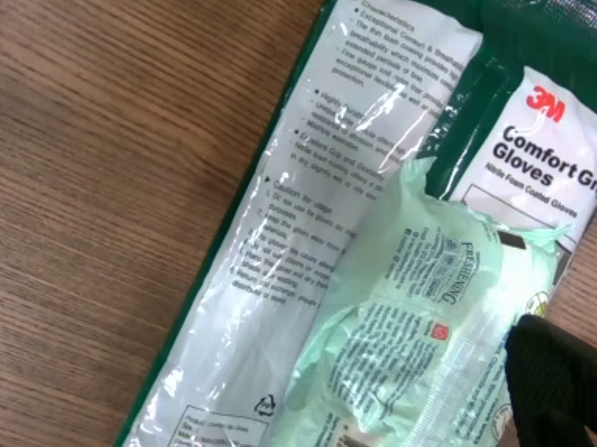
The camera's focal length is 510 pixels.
Relative to the TCP, is the pack at column 374, row 120 off to the right? Format: JSON

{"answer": true}

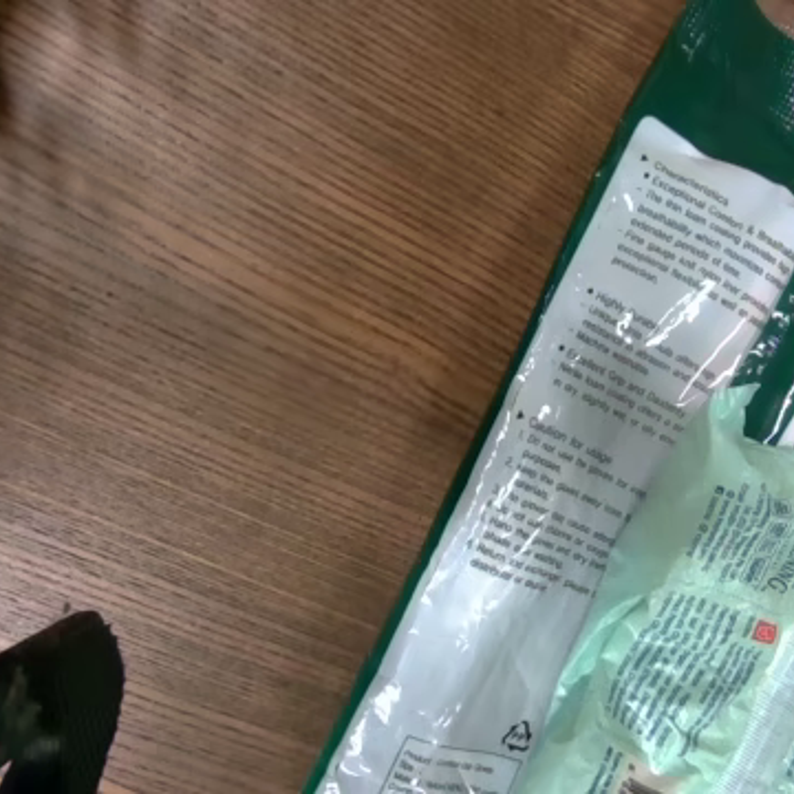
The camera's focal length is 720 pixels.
Relative to the TCP, is the pale green sachet at column 735, row 596 off to the right? Format: JSON

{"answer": true}

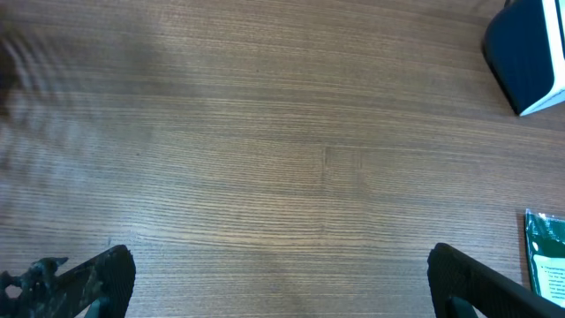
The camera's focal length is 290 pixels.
Relative to the TCP, is the flat green plastic pouch at column 546, row 256 off to the right? Format: JSON

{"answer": true}

